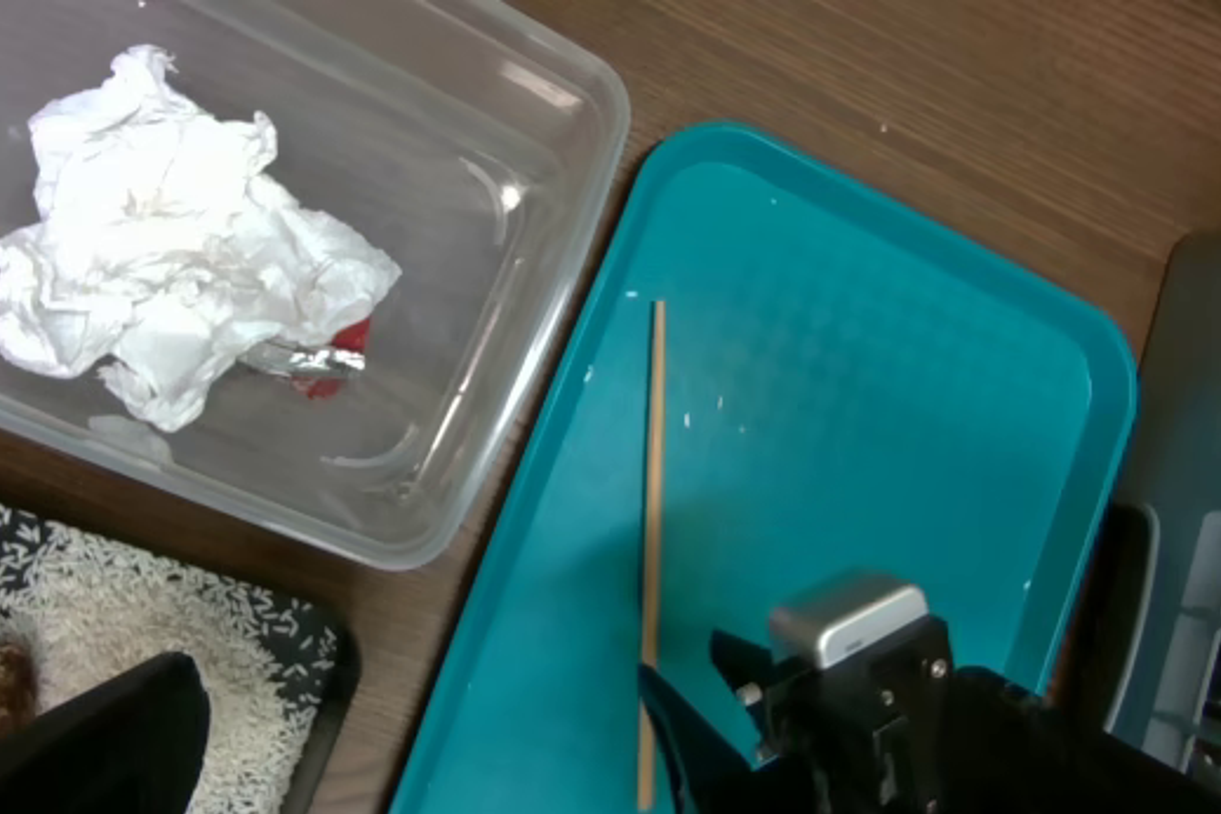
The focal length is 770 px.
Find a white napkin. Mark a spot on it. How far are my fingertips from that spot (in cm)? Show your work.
Where the fingertips would meet: at (567, 696), depth ≈ 9.5 cm
White napkin: at (177, 267), depth ≈ 27.2 cm
Ahead = object depth - fingertip depth = 27.2 - 9.5 = 17.7 cm
Right of the fingertips ≈ -14.1 cm
Down from the fingertips ≈ -9.1 cm
Total distance = sqrt(ahead^2 + right^2 + down^2) = sqrt(17.7^2 + (-14.1)^2 + (-9.1)^2) = 24.4 cm
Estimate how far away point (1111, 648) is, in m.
0.41
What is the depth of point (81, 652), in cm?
30.8
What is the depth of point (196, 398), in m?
0.28
